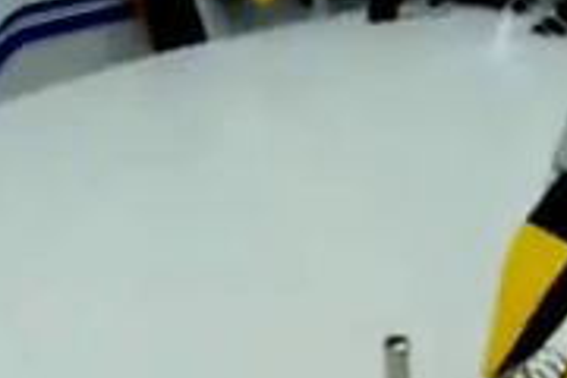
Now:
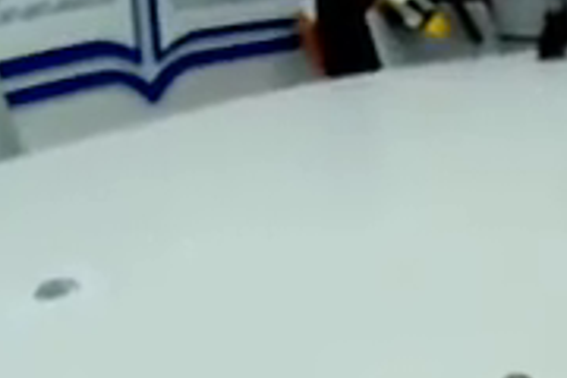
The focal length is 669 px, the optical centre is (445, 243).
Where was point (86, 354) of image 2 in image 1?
out of view
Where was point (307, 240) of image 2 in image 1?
[99, 259]
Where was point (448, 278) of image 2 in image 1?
[235, 299]
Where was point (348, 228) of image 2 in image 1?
[141, 241]
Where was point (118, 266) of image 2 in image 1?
out of view
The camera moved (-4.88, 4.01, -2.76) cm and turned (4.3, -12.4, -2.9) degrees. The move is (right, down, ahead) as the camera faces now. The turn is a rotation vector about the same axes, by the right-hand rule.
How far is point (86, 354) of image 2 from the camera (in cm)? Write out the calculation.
In image 1: out of view, so can't triangulate
Depth ≈ 37.5 cm
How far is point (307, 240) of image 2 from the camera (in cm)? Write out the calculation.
In image 1: (99, 259)
Lens distortion: too large to triangulate
Depth ≈ 54.2 cm
